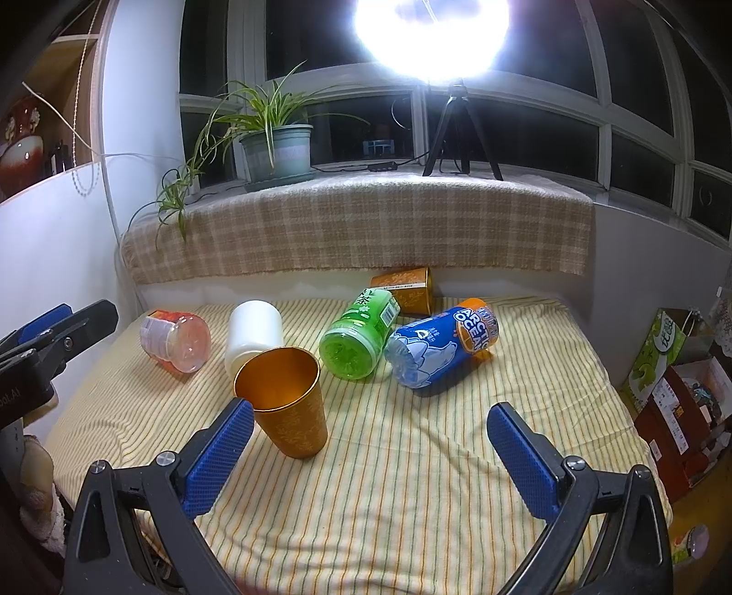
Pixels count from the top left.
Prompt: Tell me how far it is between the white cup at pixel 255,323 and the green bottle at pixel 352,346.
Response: about 11.8cm

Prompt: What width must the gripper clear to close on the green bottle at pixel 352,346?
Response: about 6.0cm

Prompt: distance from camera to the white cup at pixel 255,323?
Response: about 30.9cm

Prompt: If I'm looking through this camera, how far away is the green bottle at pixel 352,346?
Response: about 29.1cm

